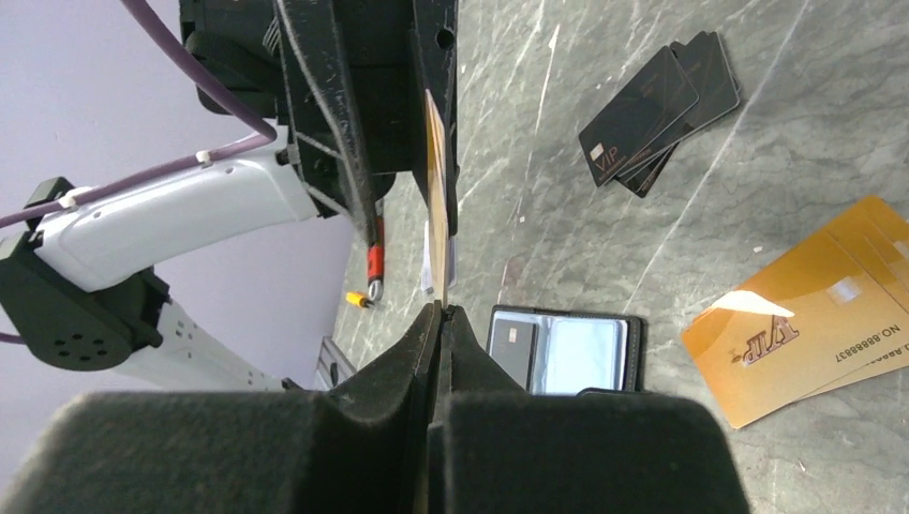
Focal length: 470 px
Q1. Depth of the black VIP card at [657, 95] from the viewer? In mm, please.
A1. 294 mm

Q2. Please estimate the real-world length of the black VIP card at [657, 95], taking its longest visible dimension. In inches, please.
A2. 3 in

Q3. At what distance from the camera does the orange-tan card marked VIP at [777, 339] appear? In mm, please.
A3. 211 mm

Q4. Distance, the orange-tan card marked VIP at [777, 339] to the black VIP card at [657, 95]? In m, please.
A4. 0.16 m

